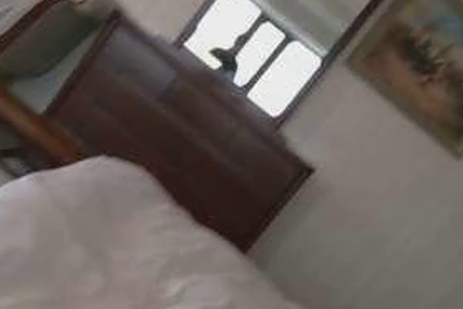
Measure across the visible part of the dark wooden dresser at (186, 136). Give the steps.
True size ≈ 108.0 cm
Edge pixels: (81, 63), (282, 204)
Size in the image = √((282 - 81)² + (204 - 63)²) = 246 px
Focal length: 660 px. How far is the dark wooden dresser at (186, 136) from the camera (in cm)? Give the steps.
Distance from the camera = focal length × true size / size in the image = 660 × 108.0 / 246 = 289.8 cm
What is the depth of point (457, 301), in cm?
345.5
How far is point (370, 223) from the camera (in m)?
3.40
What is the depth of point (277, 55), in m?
3.22
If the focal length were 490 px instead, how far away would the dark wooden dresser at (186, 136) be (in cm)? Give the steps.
Distance from the camera = focal length × true size / size in the image = 490 × 108.0 / 246 = 215.1 cm
